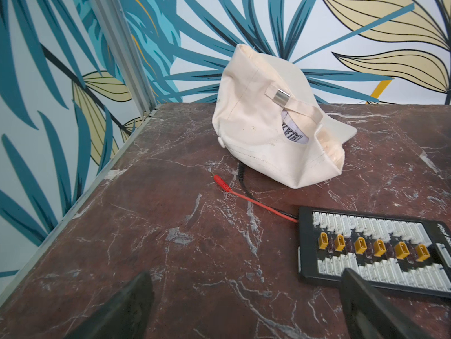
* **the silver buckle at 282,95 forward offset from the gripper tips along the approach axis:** 24.3 centimeters
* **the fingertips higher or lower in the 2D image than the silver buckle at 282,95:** lower
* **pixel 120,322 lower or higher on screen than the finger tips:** lower
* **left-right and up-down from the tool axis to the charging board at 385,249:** 12.9 centimeters right, 5.3 centimeters down
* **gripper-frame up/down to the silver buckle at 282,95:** 5.1 centimeters up
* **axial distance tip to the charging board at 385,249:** 6.2 centimeters
